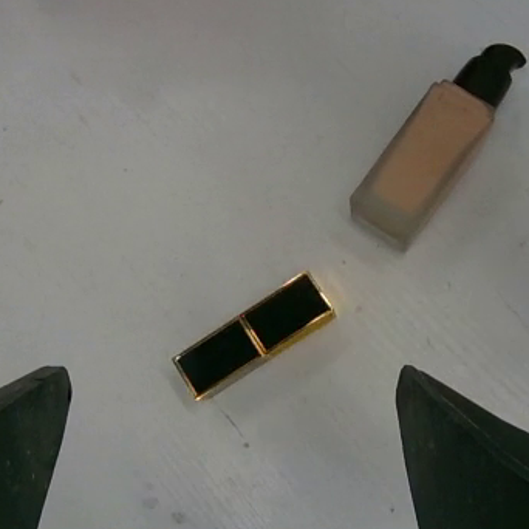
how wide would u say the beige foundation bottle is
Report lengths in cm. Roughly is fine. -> About 3 cm.
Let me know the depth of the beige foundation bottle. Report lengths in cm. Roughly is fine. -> About 26 cm.
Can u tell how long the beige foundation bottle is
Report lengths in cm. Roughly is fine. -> About 10 cm.
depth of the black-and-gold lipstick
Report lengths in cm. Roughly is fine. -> About 27 cm.
